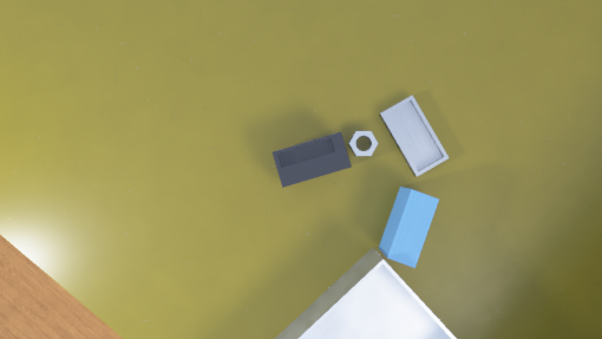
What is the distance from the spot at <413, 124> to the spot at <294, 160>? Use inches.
Roughly 8 in.
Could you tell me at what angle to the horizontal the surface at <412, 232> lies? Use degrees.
Roughly 0°.
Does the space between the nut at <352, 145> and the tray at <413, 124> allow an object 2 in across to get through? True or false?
False.
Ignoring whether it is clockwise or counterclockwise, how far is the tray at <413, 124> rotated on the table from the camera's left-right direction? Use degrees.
Roughly 60°.
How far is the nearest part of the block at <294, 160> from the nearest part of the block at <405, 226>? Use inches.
Roughly 4 in.
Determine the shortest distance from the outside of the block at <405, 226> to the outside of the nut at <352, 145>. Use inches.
Roughly 3 in.
